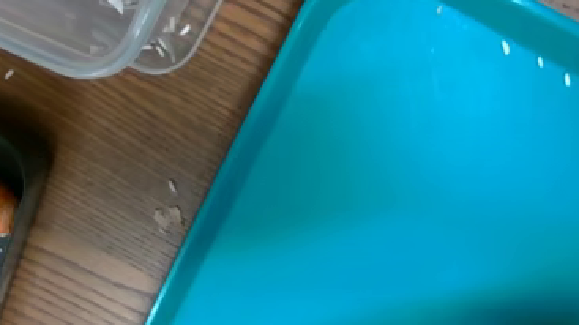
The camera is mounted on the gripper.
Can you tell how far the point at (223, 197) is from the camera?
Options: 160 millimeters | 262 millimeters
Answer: 262 millimeters
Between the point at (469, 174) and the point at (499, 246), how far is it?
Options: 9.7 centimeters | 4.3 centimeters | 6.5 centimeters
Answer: 4.3 centimeters
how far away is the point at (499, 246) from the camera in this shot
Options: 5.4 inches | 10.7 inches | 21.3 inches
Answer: 10.7 inches
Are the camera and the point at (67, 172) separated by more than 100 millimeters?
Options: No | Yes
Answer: Yes
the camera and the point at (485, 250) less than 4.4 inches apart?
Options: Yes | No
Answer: No
